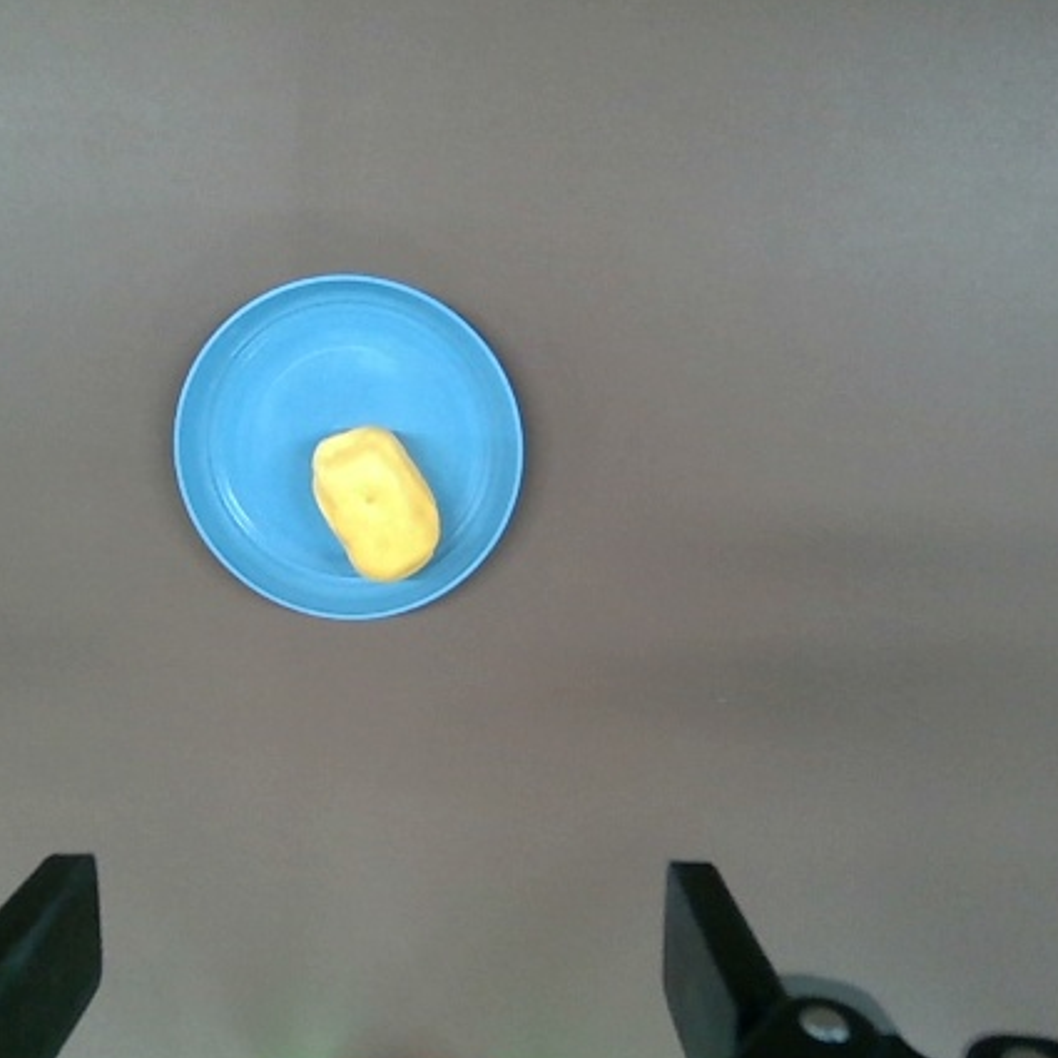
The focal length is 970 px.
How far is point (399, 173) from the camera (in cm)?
53.5
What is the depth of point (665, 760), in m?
0.614
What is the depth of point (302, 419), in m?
0.564
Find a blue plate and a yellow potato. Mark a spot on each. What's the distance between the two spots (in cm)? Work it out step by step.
Blue plate: pixel (329, 354), depth ~ 55.5 cm
Yellow potato: pixel (374, 496), depth ~ 52.9 cm
Offset in the image plane ~ 8.7 cm
Depth offset = 55.5 - 52.9 = 2.6 cm
Distance = sqrt(offset in the image plane**2 + depth offset**2) = sqrt(8.7**2 + 2.6**2) = 9.1 cm
